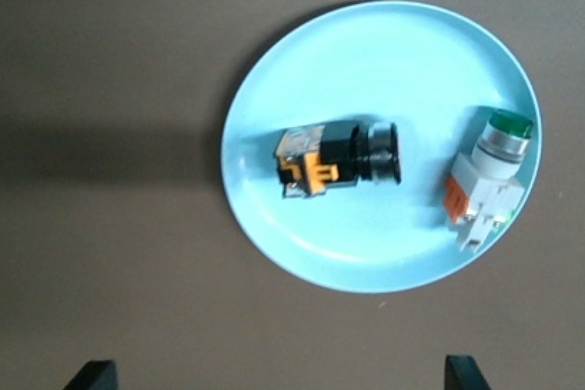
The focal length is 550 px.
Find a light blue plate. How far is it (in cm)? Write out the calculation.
Position in the image: (411, 65)
Opposite edges: (221, 147), (540, 147)
Size in pixels = 540 - 221 = 319 px
True size ≈ 18.4 cm
Distance from the camera = focal length · true size / size in pixels = 550 · 18.4 / 319 = 31.7 cm
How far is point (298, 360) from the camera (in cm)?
40.6
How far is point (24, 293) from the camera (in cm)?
36.6
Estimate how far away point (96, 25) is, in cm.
29.3
